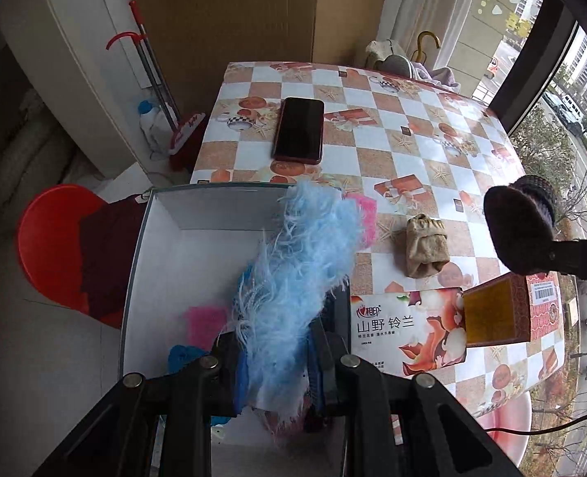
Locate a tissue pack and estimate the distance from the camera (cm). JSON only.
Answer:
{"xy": [403, 336], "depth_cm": 22.6}

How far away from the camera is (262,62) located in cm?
49.3

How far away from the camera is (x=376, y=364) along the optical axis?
21.6cm

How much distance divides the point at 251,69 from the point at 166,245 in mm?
449

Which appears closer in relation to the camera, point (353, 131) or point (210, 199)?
point (210, 199)

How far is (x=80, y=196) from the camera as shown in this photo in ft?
1.58

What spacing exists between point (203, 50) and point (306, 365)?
0.87 metres

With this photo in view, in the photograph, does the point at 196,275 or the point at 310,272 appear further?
the point at 196,275

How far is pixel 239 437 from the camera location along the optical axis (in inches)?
8.61

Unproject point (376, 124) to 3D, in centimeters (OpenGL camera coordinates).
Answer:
(16.2, 22.1, -43.4)

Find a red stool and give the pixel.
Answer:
(50, 245)

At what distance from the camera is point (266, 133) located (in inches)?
15.97

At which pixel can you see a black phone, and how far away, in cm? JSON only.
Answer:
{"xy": [299, 130], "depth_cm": 40.0}

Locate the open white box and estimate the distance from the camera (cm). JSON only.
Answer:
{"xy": [169, 258], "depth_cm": 29.1}

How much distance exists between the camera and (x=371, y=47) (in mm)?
613

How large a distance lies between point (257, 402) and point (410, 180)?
0.40 meters

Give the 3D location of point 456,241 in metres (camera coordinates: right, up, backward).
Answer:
(0.265, -0.002, -0.347)

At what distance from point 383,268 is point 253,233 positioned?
17.9cm

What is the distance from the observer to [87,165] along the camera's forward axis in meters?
1.03

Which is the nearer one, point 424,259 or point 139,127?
point 424,259

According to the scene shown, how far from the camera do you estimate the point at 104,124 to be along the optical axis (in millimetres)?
702

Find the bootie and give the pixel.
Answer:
[517, 233]

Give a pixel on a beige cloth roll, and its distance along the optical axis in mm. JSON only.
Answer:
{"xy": [425, 249], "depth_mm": 298}
